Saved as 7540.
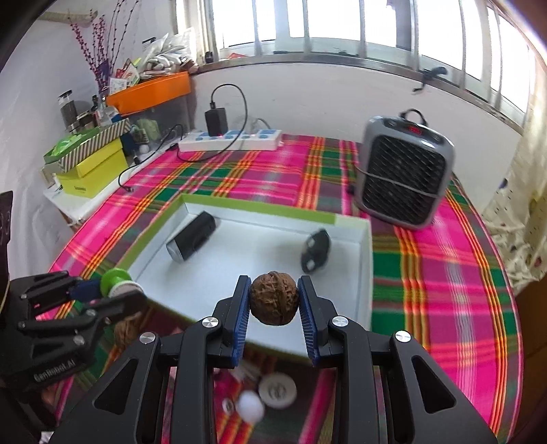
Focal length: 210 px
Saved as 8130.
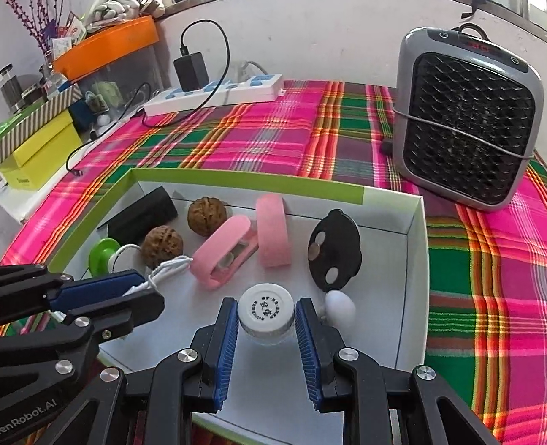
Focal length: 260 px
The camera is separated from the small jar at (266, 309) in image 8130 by 11.2 cm.
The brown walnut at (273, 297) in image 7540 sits 10.1 cm from the camera.
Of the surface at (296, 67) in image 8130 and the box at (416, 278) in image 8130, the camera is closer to the box at (416, 278) in image 8130.
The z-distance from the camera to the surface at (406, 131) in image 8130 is 16.6 cm.
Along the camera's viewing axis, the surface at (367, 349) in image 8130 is 11.6 cm out.
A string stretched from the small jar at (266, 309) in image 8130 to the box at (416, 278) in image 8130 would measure 7.9 cm.
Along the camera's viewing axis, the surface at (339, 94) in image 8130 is 35.9 cm out.
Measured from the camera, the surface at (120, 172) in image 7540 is 43.5 cm away.
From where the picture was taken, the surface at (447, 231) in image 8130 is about 15.9 cm away.
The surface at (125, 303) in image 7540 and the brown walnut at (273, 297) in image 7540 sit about 10.8 cm from each other.
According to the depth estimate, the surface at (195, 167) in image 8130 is 25.2 cm from the camera.
